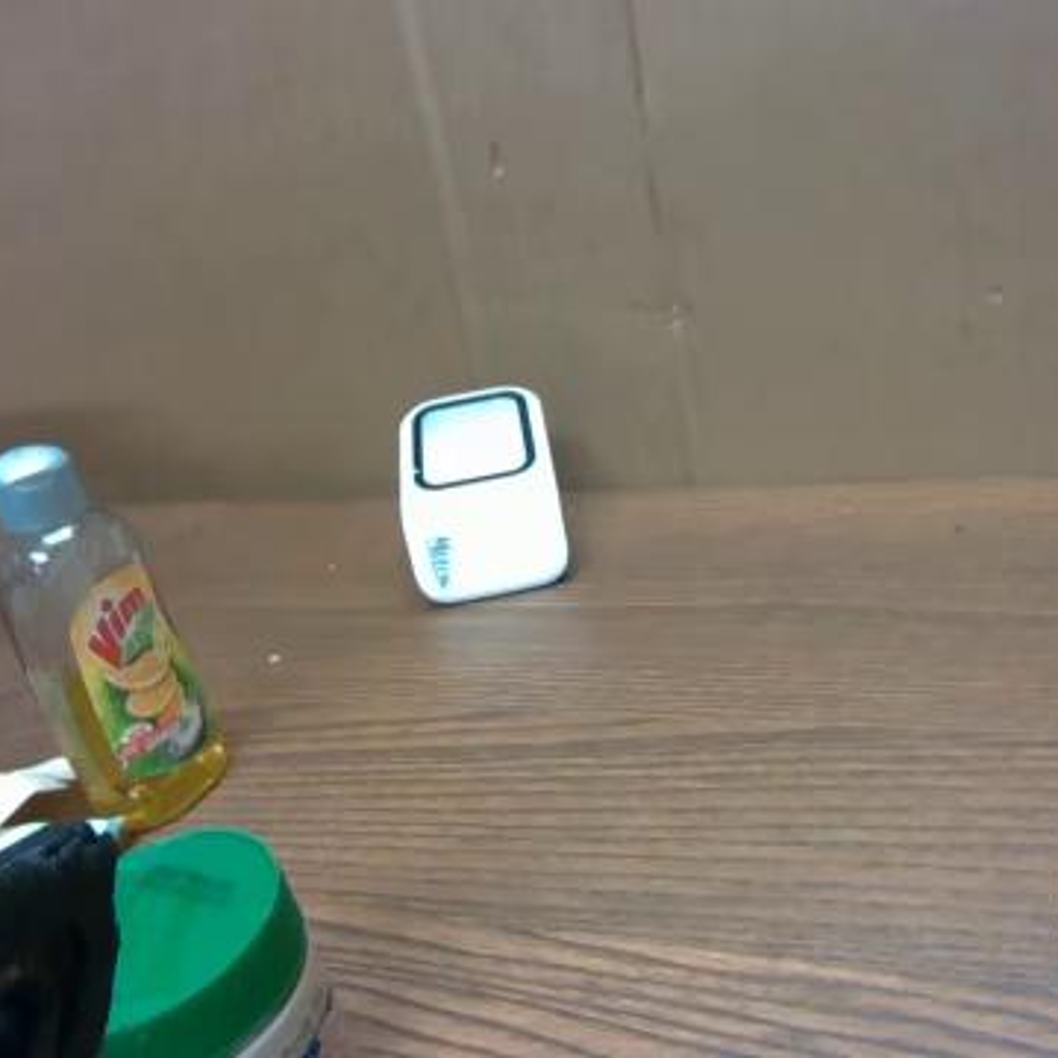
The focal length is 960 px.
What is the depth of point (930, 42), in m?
0.499
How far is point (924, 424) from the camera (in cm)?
59.1
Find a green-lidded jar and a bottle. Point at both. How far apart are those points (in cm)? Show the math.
Green-lidded jar: at (224, 994), depth ≈ 22.6 cm
Bottle: at (113, 677), depth ≈ 38.3 cm
Gap across the image ≈ 12.1 cm
Depth gap = 38.3 - 22.6 = 15.7 cm
Distance = √(gap across the image² + depth gap²) = √(12.1² + 15.7²) = 19.8 cm
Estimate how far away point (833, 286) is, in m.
0.571
